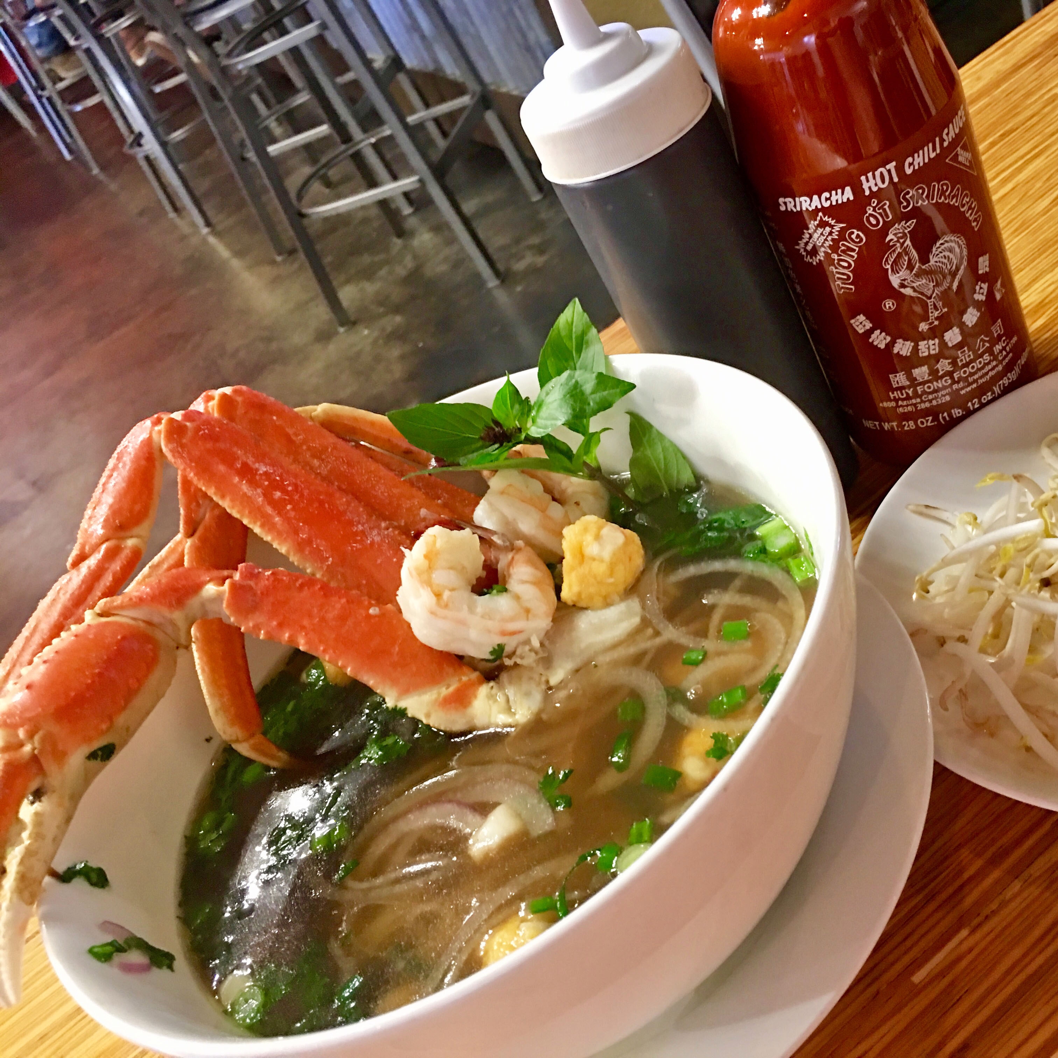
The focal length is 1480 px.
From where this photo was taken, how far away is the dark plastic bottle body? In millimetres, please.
470 mm

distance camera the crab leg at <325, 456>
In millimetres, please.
510 mm

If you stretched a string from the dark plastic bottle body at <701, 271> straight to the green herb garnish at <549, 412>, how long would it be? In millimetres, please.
66 mm

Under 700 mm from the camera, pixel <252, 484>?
Yes

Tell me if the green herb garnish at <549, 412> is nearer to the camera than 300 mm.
No

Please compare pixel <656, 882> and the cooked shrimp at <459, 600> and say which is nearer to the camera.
Pixel <656, 882>

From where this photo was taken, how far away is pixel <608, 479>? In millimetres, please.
505 mm

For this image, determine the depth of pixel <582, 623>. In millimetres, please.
462 mm

